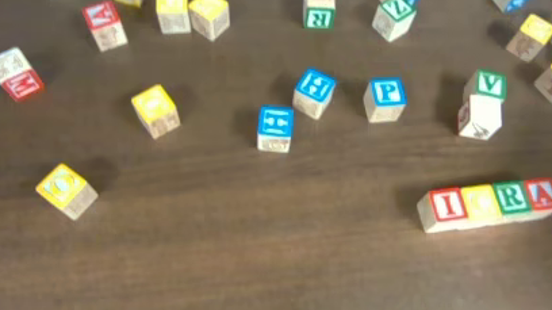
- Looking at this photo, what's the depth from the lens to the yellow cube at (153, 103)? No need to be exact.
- About 40 centimeters.
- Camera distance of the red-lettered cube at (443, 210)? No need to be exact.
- About 38 centimeters.
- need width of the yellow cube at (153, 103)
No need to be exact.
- About 3 centimeters.
